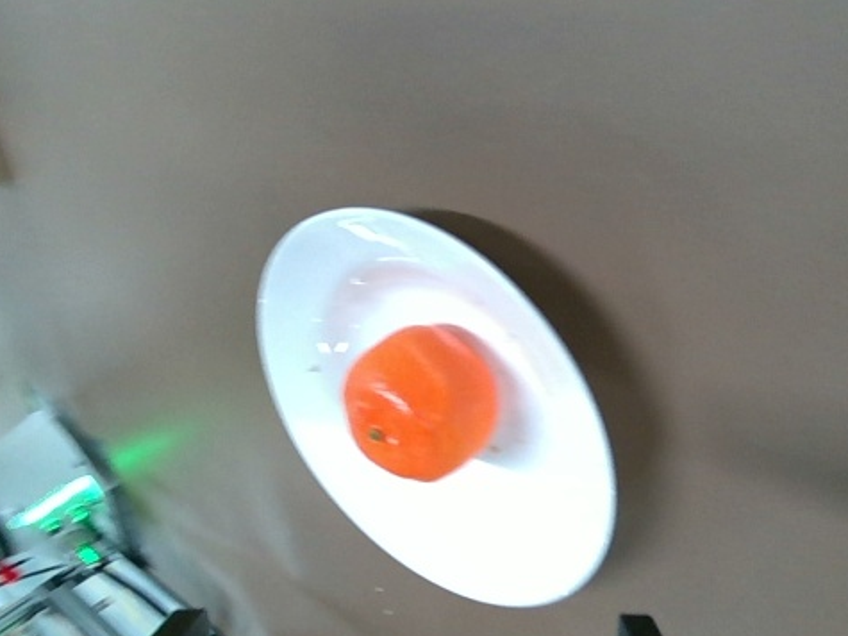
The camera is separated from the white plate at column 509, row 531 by 0.360m.
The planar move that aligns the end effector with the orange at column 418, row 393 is 0.008m left and 0.036m up.
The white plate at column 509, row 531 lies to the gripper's right.
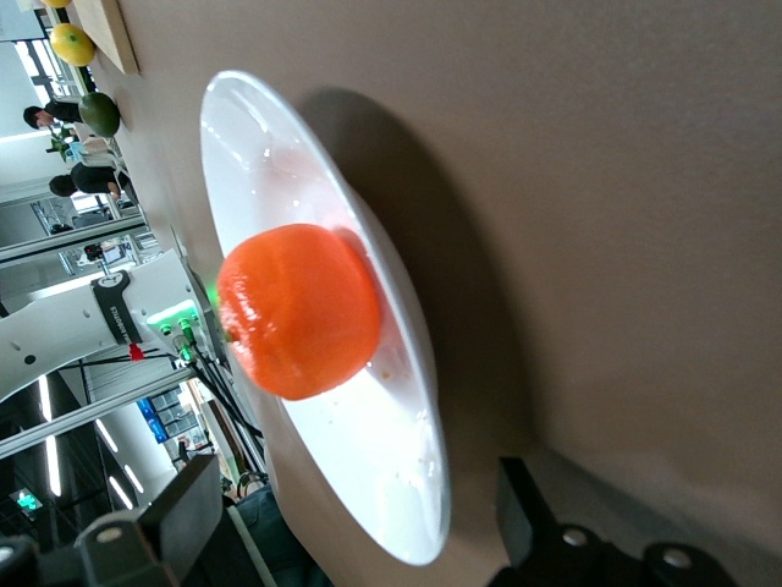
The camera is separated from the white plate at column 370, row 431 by 0.241m.
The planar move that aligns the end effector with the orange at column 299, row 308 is 0.023m left and 0.053m up.
